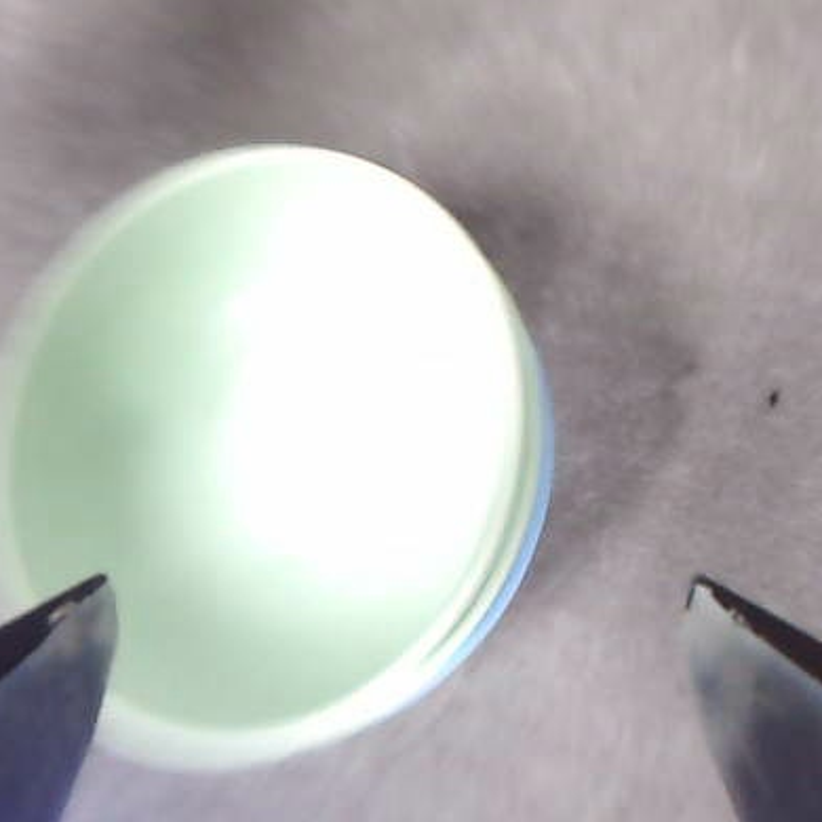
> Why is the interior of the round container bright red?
The interior of the round container is not red; it is pale green.
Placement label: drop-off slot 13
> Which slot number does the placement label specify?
The placement label specifies slot 13.
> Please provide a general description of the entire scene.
A round, open container with a pale green interior is seen from above on a greyish, soft-looking surface, with a strip of blue visible along its lower right side. Bright light washes out much of its interior. The two pointed tips of a gripper extend into view from the lower left and lower right edges.
> Is the top green bowl at pixel (270, 441) sitting left or right of the fingertips?
Confirmed: left.
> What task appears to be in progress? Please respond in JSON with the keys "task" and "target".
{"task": "approaching an object, possibly to grasp it", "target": "round open container"}
